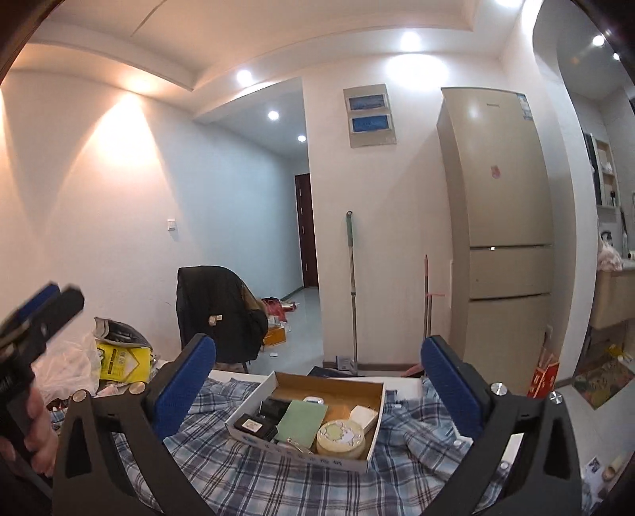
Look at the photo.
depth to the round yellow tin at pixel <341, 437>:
0.3 meters
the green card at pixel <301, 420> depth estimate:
0.4 meters
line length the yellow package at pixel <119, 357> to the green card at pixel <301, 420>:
0.6 meters
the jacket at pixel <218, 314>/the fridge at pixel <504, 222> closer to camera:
the fridge
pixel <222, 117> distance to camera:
2.1 meters
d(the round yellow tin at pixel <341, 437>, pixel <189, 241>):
2.3 meters
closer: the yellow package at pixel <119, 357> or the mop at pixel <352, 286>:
the yellow package
